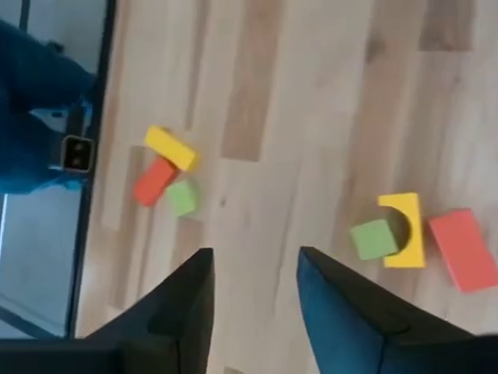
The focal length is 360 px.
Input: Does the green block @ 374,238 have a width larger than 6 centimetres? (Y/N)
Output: N
